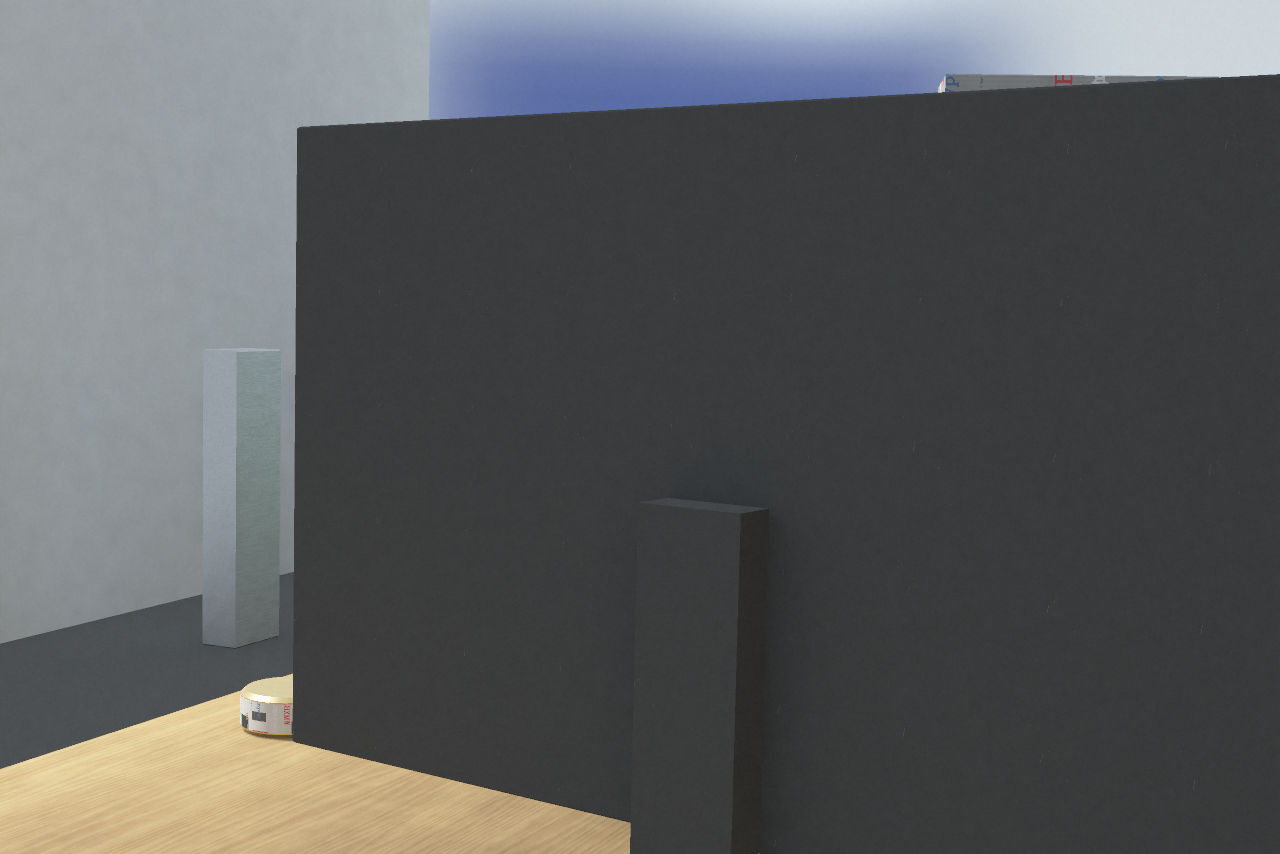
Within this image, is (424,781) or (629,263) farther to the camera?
(424,781)

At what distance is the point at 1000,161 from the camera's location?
2.249 feet

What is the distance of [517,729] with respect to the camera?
0.85 meters

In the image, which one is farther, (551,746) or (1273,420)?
(551,746)

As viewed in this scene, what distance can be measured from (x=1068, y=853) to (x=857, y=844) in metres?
0.10

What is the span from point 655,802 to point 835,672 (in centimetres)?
10.6

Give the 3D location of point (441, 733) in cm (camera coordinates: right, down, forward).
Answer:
(-10.5, 16.2, 87.6)

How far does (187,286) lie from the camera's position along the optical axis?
5141mm

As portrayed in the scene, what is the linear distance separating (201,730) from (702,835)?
0.77 metres

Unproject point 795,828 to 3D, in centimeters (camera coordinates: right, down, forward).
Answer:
(7.1, 18.3, 75.7)

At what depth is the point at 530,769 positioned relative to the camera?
843 mm

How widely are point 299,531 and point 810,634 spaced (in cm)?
32.4

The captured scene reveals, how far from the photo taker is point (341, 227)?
0.90m

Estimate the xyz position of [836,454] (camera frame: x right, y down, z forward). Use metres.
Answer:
(0.087, 0.012, 0.735)

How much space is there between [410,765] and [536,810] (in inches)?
13.29

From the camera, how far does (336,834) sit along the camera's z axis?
114.5cm

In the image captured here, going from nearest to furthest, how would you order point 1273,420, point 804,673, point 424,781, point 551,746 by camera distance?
point 1273,420 < point 804,673 < point 551,746 < point 424,781

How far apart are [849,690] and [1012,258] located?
203 millimetres

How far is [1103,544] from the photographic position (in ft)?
2.20

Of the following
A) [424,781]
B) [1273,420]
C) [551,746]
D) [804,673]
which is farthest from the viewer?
[424,781]

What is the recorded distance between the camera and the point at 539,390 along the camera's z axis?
0.83m

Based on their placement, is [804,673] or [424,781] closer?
[804,673]

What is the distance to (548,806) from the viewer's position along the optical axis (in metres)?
1.22
